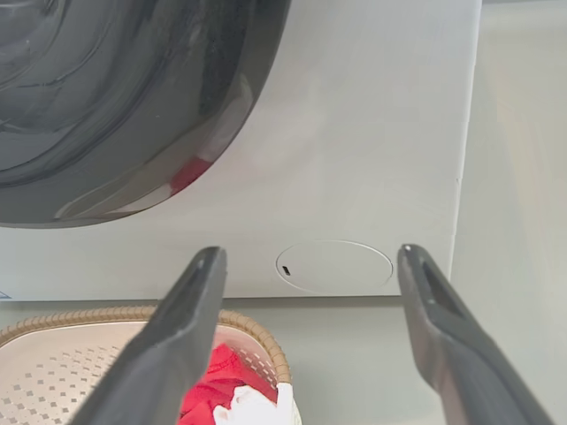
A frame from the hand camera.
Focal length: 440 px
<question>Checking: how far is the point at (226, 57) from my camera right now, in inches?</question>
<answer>8.8 inches, roughly.</answer>
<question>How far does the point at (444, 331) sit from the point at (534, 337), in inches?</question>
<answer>They're about 16.4 inches apart.</answer>
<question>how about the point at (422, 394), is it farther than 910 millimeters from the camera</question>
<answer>no</answer>
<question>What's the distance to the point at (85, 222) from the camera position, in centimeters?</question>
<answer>35.2 centimeters or so.</answer>
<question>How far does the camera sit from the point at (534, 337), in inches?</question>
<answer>It's about 16.2 inches away.</answer>
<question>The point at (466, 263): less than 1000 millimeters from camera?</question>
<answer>yes</answer>
